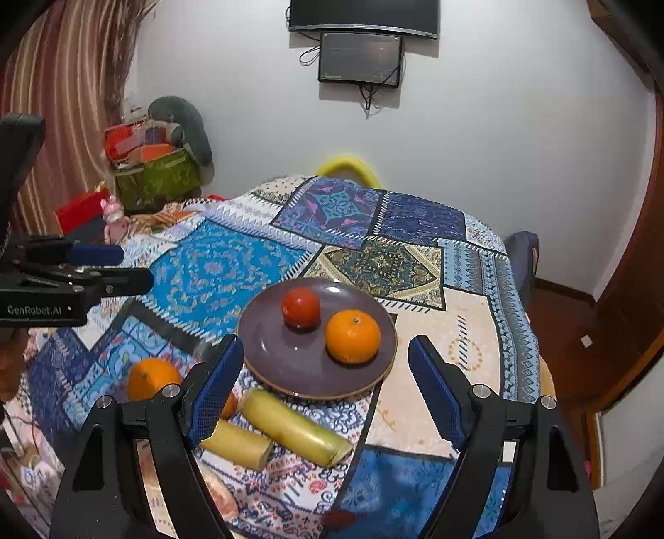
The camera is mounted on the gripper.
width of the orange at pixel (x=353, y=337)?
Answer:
Something like 6.2 centimetres.
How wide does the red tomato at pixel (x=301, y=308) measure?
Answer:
Somewhere near 4.7 centimetres.
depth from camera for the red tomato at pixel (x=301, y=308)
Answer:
30.1 centimetres.
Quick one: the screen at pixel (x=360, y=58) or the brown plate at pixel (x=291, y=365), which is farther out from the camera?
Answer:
Probably the screen.
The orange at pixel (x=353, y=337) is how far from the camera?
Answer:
It's 26.5 centimetres away.
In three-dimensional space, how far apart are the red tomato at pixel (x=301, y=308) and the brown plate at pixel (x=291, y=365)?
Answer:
Close to 6.9 centimetres.
